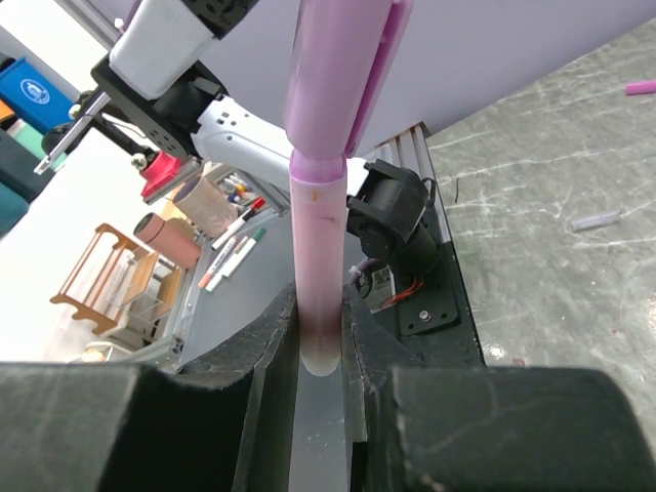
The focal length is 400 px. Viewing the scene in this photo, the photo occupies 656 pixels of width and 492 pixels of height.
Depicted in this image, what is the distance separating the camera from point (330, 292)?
4.64 inches

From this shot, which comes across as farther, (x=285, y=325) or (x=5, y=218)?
(x=5, y=218)

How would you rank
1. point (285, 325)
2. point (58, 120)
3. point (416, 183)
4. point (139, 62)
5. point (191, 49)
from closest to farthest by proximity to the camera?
point (285, 325), point (191, 49), point (139, 62), point (416, 183), point (58, 120)

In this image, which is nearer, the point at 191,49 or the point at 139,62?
the point at 191,49

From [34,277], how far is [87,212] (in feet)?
1.509

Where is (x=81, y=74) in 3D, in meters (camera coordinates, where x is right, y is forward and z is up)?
(-1.625, 2.545, 1.083)

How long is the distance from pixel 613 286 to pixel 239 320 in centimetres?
52.1

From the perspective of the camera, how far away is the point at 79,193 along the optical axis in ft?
7.495

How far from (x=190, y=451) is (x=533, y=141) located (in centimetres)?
57.9

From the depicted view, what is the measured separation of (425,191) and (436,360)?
0.588ft

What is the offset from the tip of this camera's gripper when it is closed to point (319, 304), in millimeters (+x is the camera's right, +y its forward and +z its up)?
(0, -29, 0)

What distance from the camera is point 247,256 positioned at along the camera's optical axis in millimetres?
773

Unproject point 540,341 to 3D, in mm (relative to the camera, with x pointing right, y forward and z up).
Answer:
(193, 376, -92)

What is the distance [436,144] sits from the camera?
0.647 meters

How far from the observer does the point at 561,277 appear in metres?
0.401

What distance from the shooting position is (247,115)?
444 mm

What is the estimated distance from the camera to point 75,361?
1953mm

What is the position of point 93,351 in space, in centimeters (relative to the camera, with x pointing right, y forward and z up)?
(-114.6, 189.0, -50.8)

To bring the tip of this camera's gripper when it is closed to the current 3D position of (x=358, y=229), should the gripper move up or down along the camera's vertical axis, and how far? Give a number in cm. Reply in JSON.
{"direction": "up", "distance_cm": 3.4}

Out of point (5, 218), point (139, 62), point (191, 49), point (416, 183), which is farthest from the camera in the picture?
point (5, 218)

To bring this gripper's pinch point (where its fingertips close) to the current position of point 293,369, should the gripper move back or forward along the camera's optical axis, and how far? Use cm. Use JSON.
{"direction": "back", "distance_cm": 4.1}

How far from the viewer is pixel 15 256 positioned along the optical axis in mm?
1958

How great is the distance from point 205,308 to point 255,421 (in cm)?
73.2

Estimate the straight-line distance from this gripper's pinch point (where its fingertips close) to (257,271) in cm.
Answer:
59.1

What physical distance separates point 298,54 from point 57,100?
3.057m

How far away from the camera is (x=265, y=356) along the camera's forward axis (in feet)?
0.270
